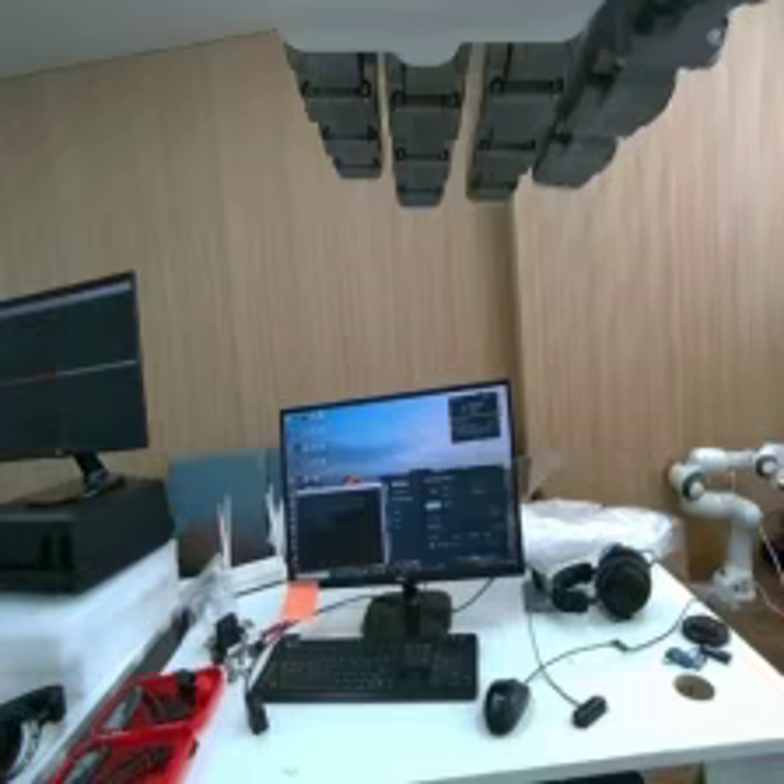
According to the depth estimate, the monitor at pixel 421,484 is 1.085 meters from the camera.
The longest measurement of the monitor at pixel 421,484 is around 0.542 meters.
